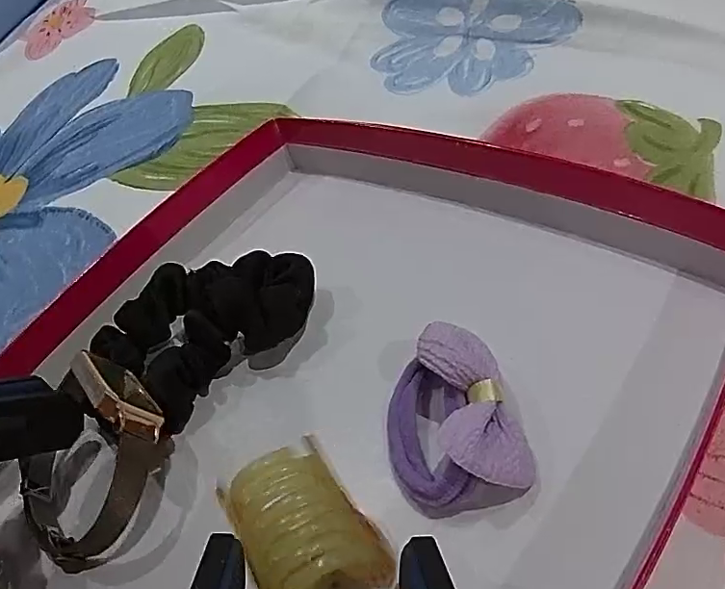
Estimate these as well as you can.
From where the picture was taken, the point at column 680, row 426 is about 0.141 m away.
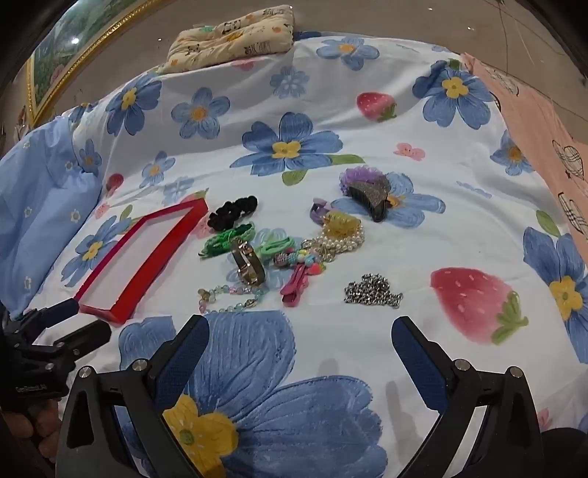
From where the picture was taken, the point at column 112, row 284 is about 0.313 m away.
